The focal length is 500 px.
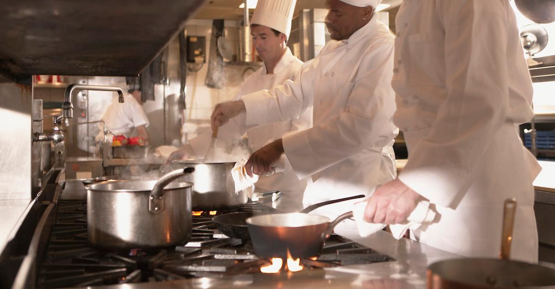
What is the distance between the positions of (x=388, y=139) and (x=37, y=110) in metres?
1.47

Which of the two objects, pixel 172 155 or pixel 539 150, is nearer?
pixel 172 155

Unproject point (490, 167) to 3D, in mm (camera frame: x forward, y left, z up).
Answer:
(1394, -593, -65)

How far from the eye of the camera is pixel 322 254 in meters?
1.09

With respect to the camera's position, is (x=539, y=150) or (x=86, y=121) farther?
(x=86, y=121)

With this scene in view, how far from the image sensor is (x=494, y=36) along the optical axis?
49.9 inches

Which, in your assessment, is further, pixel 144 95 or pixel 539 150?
pixel 144 95

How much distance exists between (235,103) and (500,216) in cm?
140

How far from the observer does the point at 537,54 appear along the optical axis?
3410 millimetres

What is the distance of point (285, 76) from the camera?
119 inches

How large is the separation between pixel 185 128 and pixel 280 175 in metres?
5.10

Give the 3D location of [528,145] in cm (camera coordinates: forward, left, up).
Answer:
(431, -216, -1)

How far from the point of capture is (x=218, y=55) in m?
7.67

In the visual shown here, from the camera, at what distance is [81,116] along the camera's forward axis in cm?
721

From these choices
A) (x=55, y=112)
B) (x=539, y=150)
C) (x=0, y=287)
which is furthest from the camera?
(x=55, y=112)

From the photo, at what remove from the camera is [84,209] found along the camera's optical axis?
186 cm

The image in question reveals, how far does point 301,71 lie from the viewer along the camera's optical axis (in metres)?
2.71

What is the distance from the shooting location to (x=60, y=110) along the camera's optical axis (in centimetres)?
560

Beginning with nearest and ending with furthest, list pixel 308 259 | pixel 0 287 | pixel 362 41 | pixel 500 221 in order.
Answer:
pixel 0 287 → pixel 308 259 → pixel 500 221 → pixel 362 41

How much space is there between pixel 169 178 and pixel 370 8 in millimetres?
1376

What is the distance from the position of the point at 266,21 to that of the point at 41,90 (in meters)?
5.24

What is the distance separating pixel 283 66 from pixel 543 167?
1763 mm

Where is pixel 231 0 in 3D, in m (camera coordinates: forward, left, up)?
(6.44, 0.60, 1.85)
